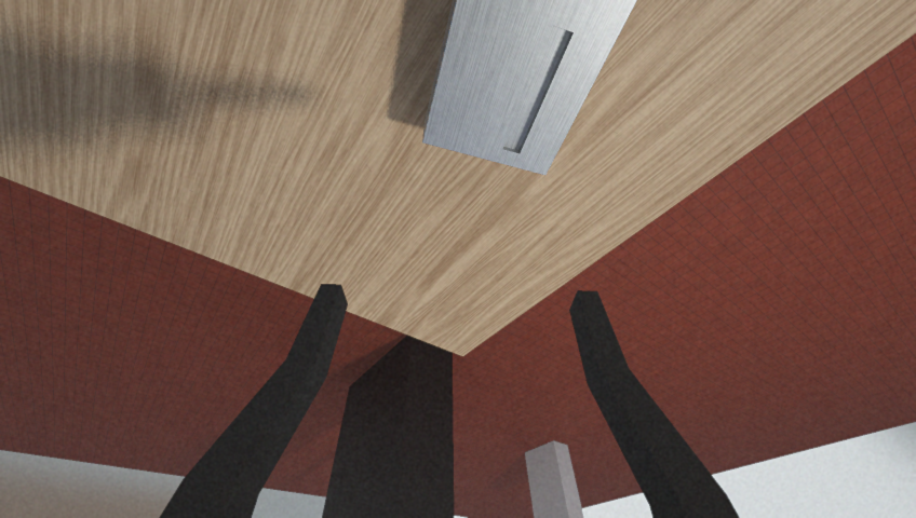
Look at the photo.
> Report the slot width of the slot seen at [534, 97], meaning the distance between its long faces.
1.3 centimetres.
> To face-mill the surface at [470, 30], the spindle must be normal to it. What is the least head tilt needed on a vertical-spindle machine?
0°.
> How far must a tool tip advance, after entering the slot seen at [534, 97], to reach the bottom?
0.5 centimetres.
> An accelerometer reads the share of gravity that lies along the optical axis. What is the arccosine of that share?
44°.
